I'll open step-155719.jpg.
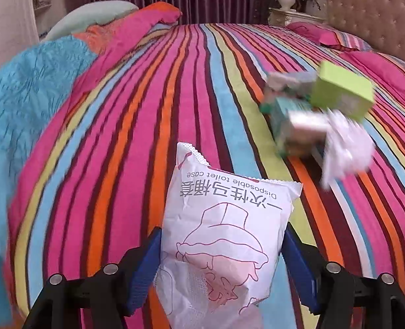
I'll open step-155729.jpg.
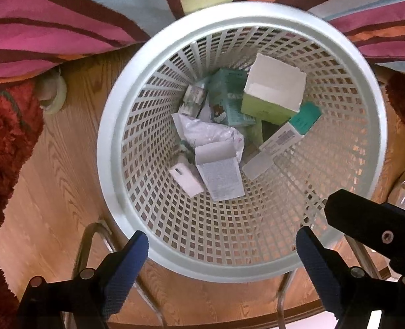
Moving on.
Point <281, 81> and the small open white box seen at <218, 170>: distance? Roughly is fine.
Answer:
~118mm
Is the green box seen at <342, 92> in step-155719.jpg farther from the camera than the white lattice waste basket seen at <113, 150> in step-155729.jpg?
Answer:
yep
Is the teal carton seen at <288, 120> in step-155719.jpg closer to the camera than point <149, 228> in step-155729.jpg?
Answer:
nope
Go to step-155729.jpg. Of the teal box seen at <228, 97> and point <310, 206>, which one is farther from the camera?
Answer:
the teal box seen at <228, 97>
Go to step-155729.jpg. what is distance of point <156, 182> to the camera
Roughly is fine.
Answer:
~207mm
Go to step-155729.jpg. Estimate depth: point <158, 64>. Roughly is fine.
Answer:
~110mm
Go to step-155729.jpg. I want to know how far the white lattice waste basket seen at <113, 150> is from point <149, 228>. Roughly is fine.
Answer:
~79mm
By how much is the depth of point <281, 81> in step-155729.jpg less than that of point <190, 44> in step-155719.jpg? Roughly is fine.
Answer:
496mm
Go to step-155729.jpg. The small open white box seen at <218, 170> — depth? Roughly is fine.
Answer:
~229mm
